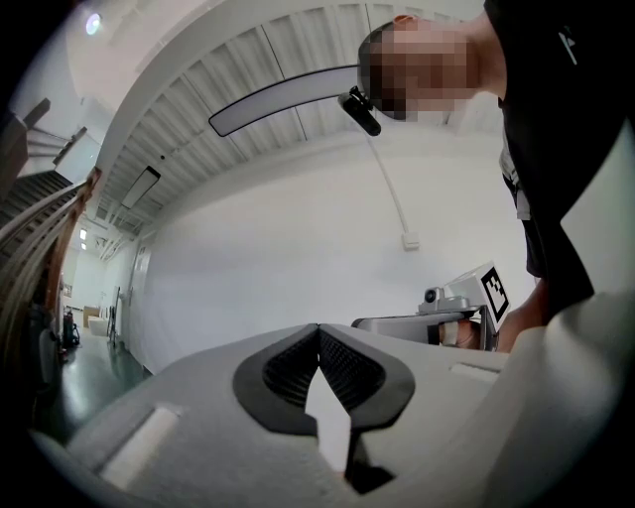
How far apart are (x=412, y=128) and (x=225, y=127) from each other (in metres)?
1.818

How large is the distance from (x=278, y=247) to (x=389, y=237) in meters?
0.744

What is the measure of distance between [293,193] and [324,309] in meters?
0.912

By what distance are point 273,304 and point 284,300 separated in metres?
0.081

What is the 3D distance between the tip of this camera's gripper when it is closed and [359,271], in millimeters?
781

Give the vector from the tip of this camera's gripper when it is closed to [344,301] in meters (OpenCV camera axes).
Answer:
(0.140, 0.231, 0.704)

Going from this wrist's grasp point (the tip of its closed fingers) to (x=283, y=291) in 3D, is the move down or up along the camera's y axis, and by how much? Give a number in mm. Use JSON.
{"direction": "down", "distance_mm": 203}

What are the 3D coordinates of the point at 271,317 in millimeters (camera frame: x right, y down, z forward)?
(-299, 425, 875)

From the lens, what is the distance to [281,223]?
1.100m

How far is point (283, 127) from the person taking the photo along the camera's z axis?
1282 mm

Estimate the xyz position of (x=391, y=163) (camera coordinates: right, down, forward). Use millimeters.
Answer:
(607, -735, 1073)

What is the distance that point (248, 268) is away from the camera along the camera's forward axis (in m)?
1.034

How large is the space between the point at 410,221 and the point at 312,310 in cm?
83.5

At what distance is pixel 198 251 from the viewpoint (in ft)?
4.093

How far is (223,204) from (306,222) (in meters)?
1.005

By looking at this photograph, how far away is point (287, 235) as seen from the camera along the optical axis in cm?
104.9

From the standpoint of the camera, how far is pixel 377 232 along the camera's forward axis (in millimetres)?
907

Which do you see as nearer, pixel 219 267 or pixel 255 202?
pixel 219 267

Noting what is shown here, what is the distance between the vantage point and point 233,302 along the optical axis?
97.2 cm

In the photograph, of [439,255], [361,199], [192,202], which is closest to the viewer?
[439,255]

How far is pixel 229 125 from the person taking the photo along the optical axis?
0.862 m

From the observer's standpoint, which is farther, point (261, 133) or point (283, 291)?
point (261, 133)

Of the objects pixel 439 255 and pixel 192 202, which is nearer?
pixel 439 255

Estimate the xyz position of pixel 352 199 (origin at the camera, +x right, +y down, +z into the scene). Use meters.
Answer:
(0.245, -0.369, 1.030)

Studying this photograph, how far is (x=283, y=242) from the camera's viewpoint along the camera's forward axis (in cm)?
103.7

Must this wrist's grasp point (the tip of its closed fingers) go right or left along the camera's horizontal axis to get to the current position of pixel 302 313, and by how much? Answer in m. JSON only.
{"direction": "left", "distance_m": 0.106}

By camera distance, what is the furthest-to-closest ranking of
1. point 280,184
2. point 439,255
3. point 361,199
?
point 280,184, point 361,199, point 439,255
